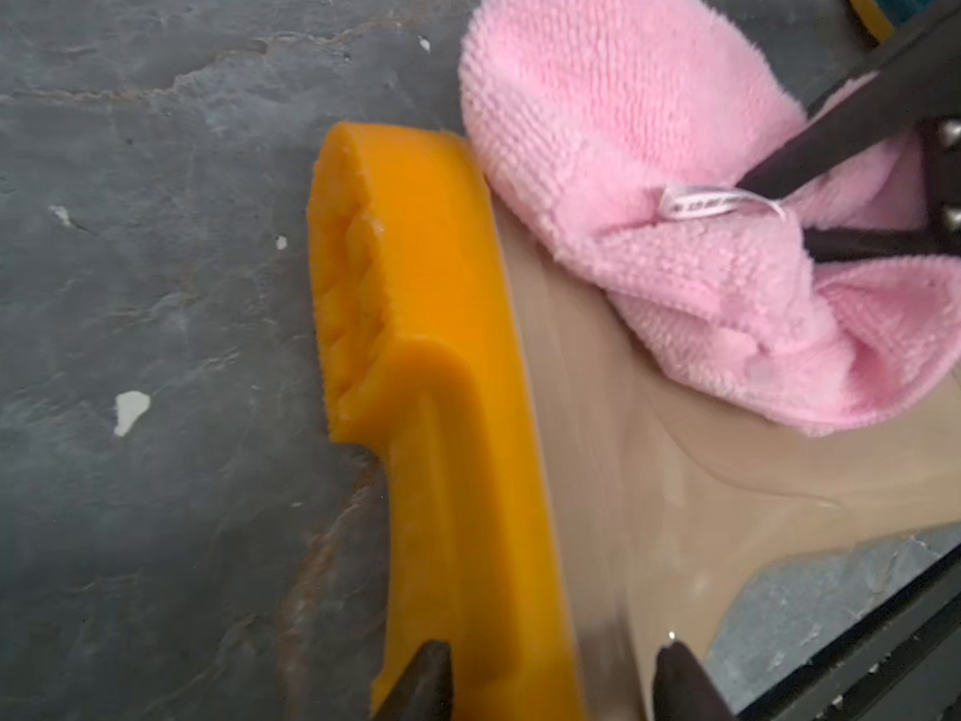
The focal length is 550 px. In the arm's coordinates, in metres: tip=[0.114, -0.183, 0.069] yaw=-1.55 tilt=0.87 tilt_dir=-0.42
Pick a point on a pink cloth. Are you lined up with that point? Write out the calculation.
Pink cloth: at (622, 95)
Going straight down, the gripper lands at: (556, 659)
Offset right in the image: about 0.023 m
Offset up in the image: about 0.123 m
Image right, in the arm's axes = (cos(yaw), sin(yaw)) = (cos(-1.55), sin(-1.55)) = (0.021, -1.000)
Image up, in the arm's axes = (-sin(yaw), cos(yaw)) = (1.000, 0.021)
Move = offset right * image right + offset up * image up = 0.023 * (0.021, -1.000) + 0.123 * (1.000, 0.021) = (0.123, -0.020) m
New position = tip + move = (0.114, -0.183) + (0.123, -0.020) = (0.237, -0.203) m
Length of the move = sqrt(0.123^2 + (-0.020)^2) = 0.125 m
Lined up (within 0.02 m)? 0.125 >= 0.02, so no
